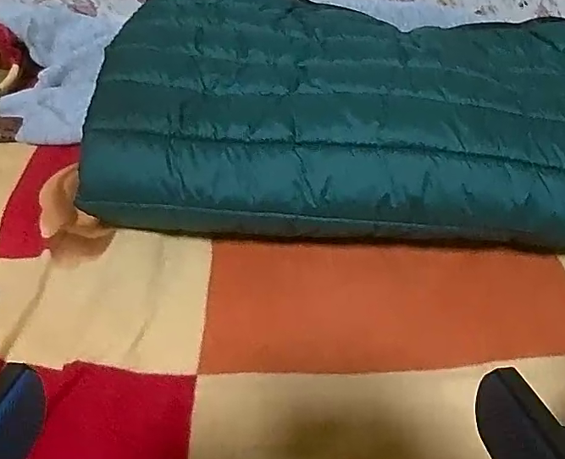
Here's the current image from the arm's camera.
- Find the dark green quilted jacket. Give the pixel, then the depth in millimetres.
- column 376, row 125, 311 mm
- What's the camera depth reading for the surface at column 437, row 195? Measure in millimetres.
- around 303 mm
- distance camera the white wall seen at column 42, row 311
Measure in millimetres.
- This image doesn't seem to have a white wall in it.
